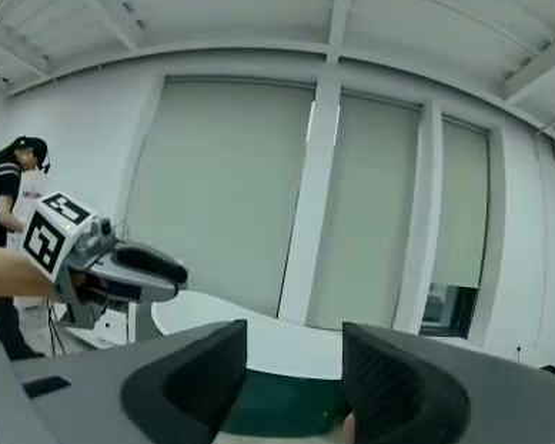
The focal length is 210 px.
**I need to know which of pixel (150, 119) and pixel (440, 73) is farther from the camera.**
Pixel (150, 119)

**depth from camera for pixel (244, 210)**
168 centimetres

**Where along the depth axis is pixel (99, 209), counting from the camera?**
167 centimetres

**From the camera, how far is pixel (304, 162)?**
155 centimetres

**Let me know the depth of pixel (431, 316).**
175 centimetres

